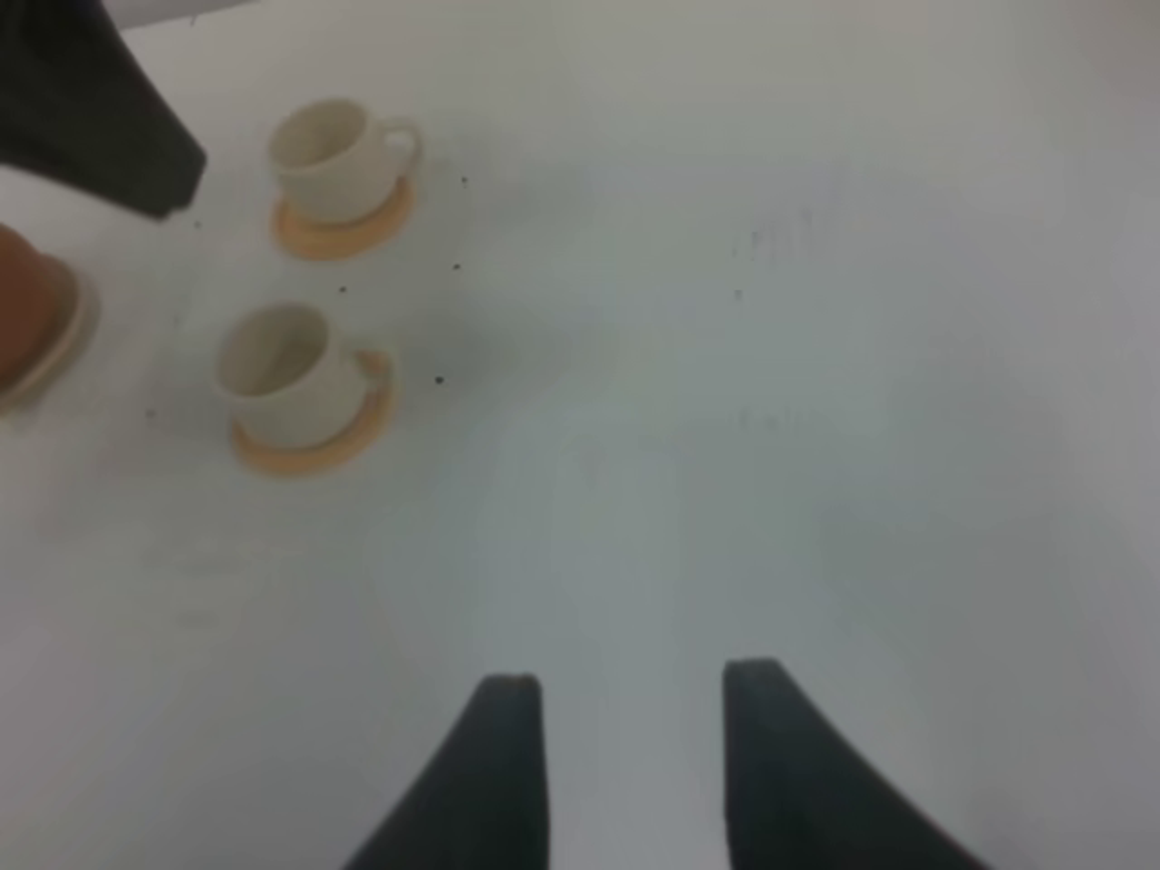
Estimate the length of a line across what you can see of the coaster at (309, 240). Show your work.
Physical size ≈ 6.8 cm
Edge pixels: (273, 236), (411, 211)
Size in pixels = sqrt((411 - 273)^2 + (236 - 211)^2) = 140 px
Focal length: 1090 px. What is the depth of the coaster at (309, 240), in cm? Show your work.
Distance from the camera = focal length * physical size / size in pixels = 1090 * 6.8 / 140 = 52.9 cm
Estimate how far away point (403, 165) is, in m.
0.522
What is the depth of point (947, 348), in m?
0.389
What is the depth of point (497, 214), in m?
0.495
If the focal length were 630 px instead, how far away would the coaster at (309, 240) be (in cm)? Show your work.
Distance from the camera = focal length * physical size / size in pixels = 630 * 6.8 / 140 = 30.6 cm
